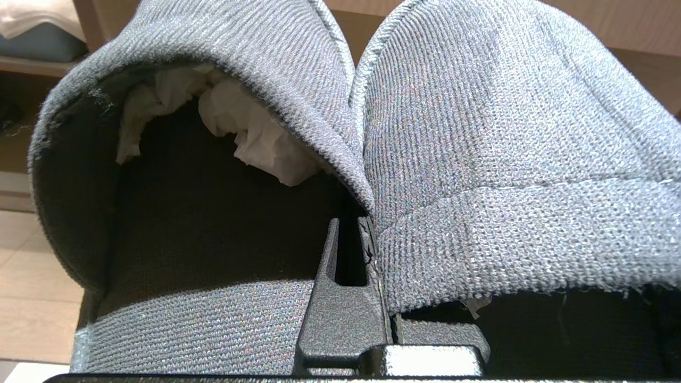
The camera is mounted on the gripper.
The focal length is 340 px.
Can you tell how far pixel column 25, row 199 is from the camera? 908 mm
Please compute the straight-line distance between pixel column 25, row 199 and pixel column 28, row 126. 322 mm
what is distance between pixel column 626, row 49 and pixel column 35, row 17 1111 mm
In this image, is pixel column 63, row 349 over 1000 mm away from the camera? Yes or no? No
Which is closest to the camera between pixel column 28, row 126 and pixel column 35, row 17? Pixel column 35, row 17
What's the z-distance of pixel column 626, row 49 from the camera? 640 mm
